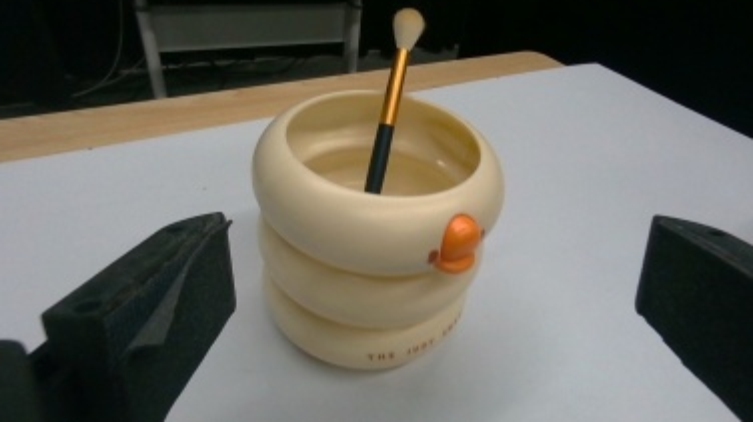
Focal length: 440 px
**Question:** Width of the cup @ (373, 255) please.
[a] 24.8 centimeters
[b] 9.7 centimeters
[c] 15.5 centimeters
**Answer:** b

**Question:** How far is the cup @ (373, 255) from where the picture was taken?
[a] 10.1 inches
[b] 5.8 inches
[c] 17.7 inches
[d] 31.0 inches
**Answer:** b

